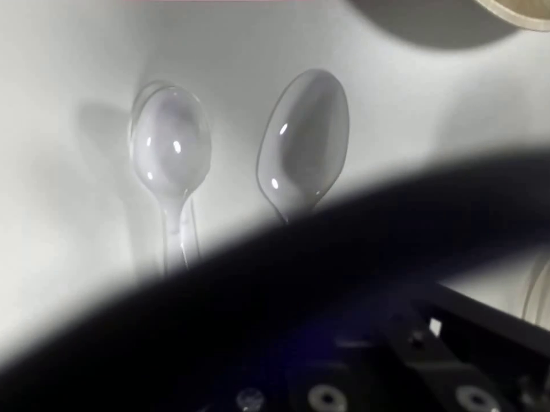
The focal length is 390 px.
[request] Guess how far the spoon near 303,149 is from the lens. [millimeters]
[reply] 226 mm
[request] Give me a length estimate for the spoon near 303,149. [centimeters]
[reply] 8.9 cm
